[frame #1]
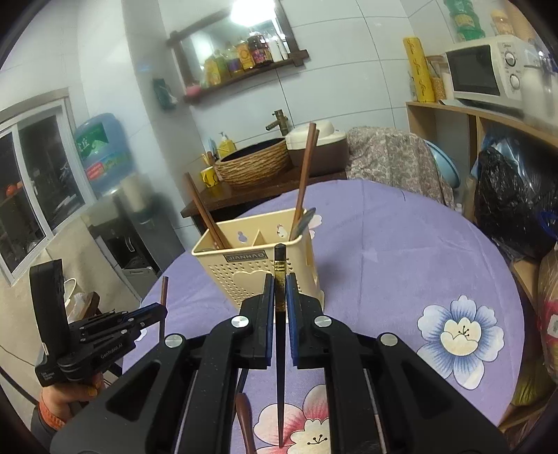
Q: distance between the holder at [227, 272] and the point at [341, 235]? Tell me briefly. Looks like 27 cm.
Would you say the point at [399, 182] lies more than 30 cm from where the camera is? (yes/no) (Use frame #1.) Yes
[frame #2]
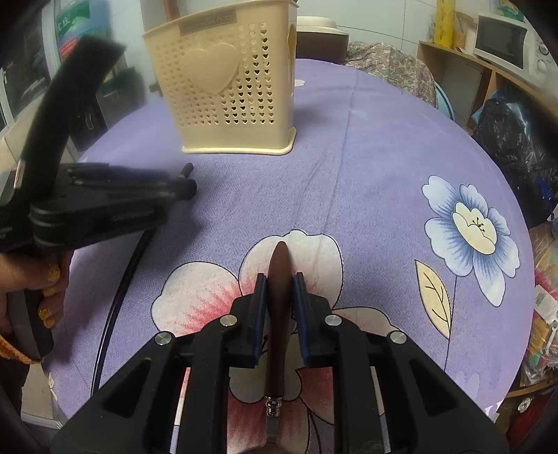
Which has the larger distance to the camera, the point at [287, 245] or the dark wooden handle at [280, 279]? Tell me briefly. Probably the point at [287, 245].
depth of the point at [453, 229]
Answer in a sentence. Its depth is about 14 cm.
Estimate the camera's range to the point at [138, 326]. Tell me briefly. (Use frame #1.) Roughly 16 cm.
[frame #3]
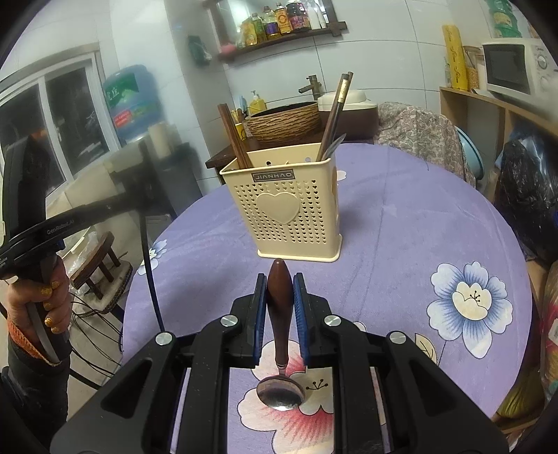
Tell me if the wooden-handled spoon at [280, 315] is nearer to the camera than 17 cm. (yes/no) Yes
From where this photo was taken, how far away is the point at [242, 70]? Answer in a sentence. It's roughly 105 cm from the lens.
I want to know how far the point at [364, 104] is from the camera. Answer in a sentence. It's about 64 cm away.
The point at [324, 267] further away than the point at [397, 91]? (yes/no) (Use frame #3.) No
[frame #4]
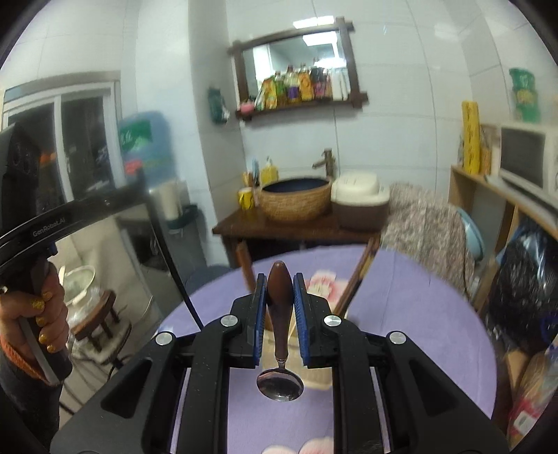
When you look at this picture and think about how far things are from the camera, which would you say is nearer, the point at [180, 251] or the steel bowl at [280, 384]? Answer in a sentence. It looks like the steel bowl at [280, 384] is nearer.
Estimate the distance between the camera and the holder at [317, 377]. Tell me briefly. Depth: 27 cm.
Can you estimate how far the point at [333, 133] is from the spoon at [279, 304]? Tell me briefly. Estimated: 116 cm.
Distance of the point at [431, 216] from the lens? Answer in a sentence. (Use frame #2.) The point at [431, 216] sits about 15 cm away.
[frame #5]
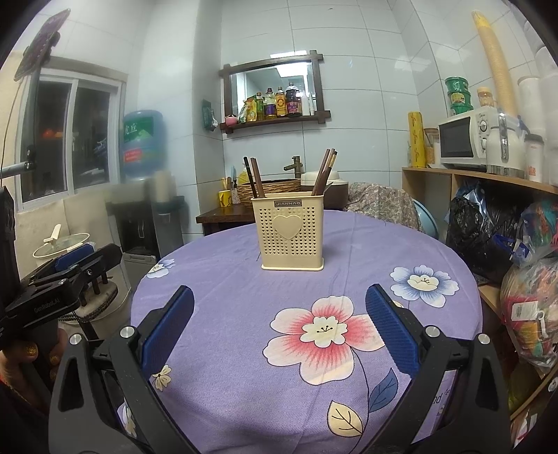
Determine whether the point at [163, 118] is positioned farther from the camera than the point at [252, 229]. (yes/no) Yes
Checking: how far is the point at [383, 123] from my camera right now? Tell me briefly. Maybe 124 cm.
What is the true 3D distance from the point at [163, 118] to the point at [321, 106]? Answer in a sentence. They're about 103 cm apart.
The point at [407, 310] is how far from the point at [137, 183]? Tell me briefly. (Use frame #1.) About 104 cm apart.
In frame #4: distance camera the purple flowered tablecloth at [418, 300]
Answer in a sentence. I'd say 41 cm.
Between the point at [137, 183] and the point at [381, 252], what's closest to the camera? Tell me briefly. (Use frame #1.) Going with the point at [381, 252].
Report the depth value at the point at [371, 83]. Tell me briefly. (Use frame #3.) Estimated at 92 cm.
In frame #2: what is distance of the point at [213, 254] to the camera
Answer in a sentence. The point at [213, 254] sits about 14 cm away.
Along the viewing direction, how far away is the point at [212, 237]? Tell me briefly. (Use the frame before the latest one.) 115 cm, roughly.
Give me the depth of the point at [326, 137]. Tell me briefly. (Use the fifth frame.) Around 134 cm.
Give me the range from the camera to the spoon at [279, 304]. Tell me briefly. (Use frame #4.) 11 cm, roughly.
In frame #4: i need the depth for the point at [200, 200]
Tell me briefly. Close to 108 cm.
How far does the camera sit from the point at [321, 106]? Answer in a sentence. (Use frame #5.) I'd estimate 126 cm.
